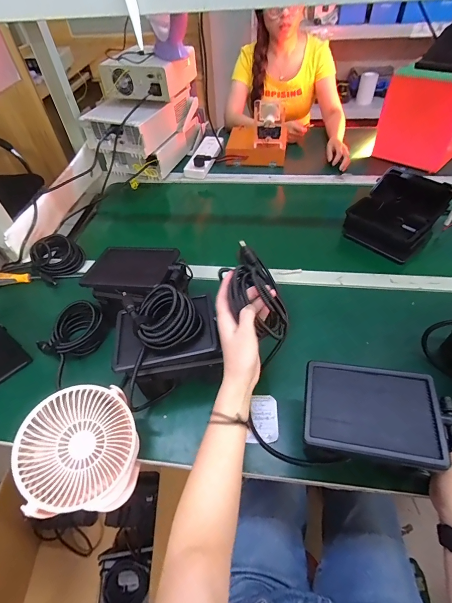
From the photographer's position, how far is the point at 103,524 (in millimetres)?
978

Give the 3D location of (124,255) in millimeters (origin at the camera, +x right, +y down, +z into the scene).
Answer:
(-203, -92, 624)

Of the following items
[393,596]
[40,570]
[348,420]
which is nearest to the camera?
[348,420]

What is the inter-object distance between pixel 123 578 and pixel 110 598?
4.8cm

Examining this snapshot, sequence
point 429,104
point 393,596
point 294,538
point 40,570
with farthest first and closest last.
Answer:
point 40,570 > point 429,104 > point 294,538 > point 393,596

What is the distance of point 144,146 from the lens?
0.899 m

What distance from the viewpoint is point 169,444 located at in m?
0.519

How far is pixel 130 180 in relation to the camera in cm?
99.4

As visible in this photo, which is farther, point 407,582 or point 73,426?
point 407,582

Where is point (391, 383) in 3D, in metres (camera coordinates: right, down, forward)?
(0.224, 0.111, 0.421)

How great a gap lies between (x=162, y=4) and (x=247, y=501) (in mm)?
813

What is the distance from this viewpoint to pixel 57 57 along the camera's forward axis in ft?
2.656

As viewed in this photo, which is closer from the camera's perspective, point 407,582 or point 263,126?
point 407,582

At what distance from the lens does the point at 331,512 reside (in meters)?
0.627

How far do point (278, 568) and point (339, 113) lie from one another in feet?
4.242

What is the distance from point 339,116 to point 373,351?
901 mm

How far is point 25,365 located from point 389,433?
2.093 ft

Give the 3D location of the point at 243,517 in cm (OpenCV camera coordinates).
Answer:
(3.3, 40.2, 57.9)

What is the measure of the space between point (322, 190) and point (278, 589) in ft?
4.368

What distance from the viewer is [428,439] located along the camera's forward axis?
374 mm

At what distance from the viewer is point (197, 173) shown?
1.004 metres

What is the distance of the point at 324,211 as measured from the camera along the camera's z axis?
4.728 feet
